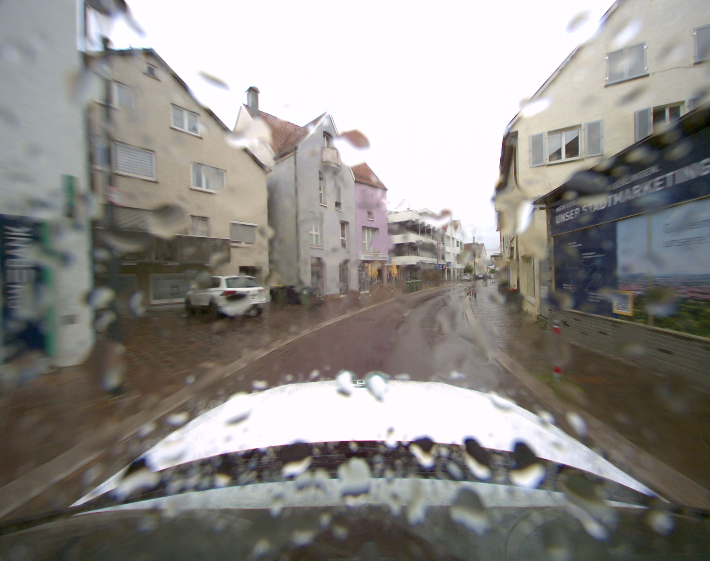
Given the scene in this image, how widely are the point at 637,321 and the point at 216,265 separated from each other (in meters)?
15.9

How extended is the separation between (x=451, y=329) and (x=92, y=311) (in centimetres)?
836

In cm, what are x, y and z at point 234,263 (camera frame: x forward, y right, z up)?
(1514, -712, 89)

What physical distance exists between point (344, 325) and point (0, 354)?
671 cm

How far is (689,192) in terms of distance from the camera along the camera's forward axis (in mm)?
3562

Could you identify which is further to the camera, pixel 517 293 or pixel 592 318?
pixel 517 293

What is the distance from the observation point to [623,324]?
15.6ft

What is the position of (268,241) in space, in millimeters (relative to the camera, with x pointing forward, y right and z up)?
(16722, -5770, 2303)

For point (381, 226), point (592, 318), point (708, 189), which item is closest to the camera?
point (708, 189)

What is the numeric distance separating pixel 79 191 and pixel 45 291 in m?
1.72

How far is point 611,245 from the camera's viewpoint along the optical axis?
197 inches

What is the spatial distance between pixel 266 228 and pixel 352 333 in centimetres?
1188

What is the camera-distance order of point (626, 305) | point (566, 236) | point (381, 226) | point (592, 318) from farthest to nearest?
point (381, 226) > point (566, 236) > point (592, 318) > point (626, 305)

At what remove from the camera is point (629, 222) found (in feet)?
15.0

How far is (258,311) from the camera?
34.8ft

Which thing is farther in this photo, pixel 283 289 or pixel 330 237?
pixel 330 237

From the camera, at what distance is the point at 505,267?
77.9 feet

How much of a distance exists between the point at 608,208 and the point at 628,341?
7.86ft

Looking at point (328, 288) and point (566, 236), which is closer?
point (566, 236)

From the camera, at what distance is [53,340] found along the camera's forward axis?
434cm

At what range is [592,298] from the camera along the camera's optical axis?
18.2 ft

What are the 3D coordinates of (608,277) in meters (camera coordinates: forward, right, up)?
(5.07, 4.74, 0.03)

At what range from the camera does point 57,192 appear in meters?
4.52
